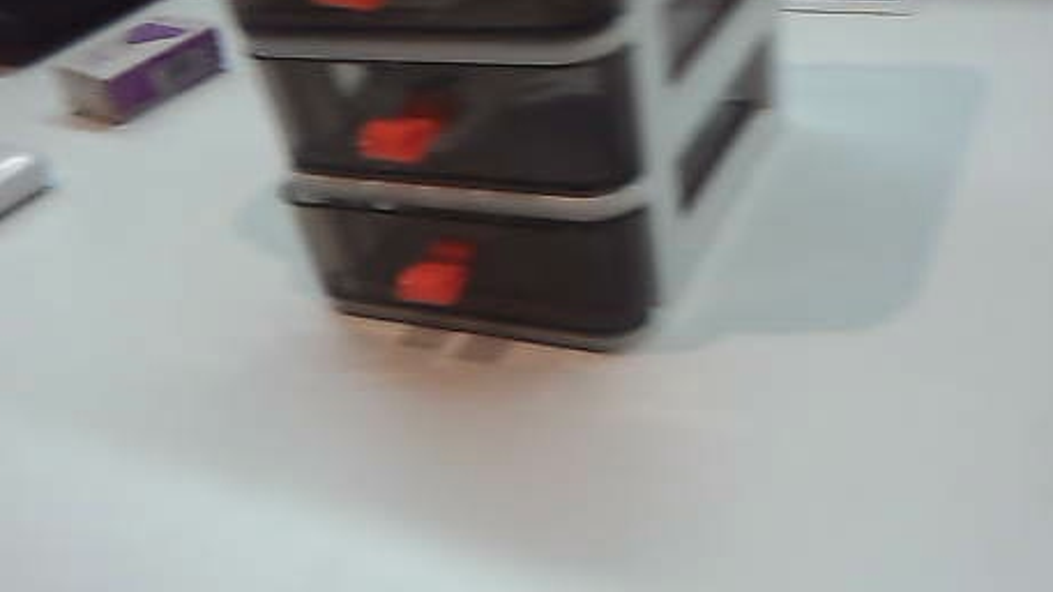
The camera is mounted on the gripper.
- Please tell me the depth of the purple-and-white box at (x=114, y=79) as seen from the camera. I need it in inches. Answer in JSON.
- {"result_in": 21.9}
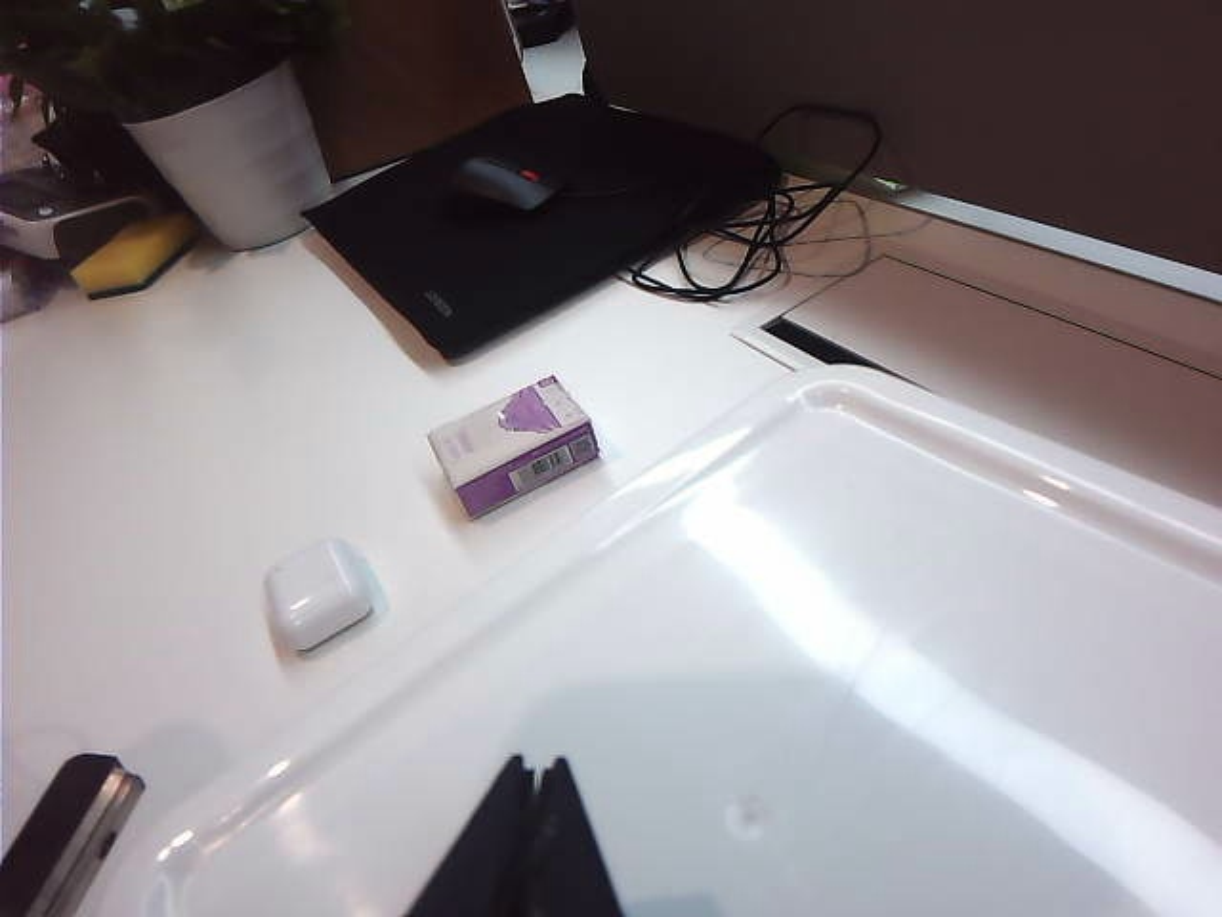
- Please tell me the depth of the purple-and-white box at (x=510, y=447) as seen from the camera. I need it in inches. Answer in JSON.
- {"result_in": 16.7}
